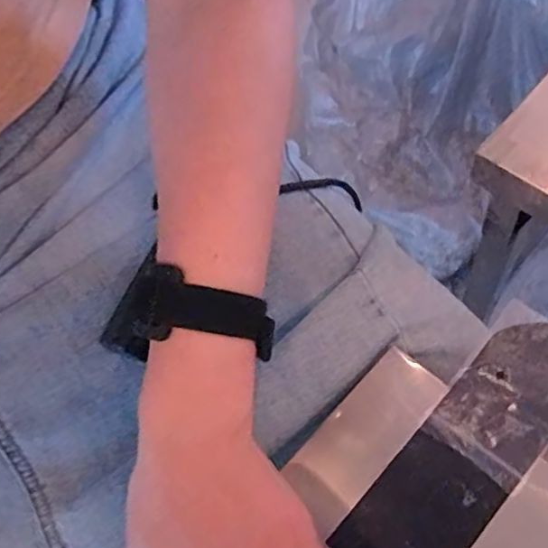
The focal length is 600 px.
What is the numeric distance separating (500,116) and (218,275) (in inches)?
29.12

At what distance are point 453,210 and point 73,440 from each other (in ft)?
2.275

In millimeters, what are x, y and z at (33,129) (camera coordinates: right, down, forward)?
(-124, -74, 345)

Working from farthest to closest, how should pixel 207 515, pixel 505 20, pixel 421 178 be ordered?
1. pixel 421 178
2. pixel 505 20
3. pixel 207 515

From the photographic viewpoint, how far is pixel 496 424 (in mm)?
318

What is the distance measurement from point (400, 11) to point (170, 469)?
0.840 m

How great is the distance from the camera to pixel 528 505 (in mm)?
298

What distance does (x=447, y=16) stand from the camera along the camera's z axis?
2.905 ft

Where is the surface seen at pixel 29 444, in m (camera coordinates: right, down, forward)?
(-0.136, 0.097, 0.347)

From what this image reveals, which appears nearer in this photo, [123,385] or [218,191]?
[218,191]

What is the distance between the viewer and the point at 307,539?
29.3cm

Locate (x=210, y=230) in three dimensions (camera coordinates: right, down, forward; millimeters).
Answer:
(-28, -19, 285)

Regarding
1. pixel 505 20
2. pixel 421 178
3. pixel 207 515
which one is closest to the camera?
pixel 207 515

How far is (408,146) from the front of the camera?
947 mm

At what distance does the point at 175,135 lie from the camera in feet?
0.966

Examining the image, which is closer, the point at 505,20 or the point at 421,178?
the point at 505,20

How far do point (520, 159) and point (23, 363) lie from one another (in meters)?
0.353

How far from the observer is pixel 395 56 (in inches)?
34.67

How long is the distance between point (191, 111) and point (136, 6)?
15.2 centimetres

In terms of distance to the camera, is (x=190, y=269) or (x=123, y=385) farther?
(x=123, y=385)

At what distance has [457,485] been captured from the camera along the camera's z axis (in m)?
0.308

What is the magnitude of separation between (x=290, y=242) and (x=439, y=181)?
0.602 meters

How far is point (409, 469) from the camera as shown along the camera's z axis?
0.315 m
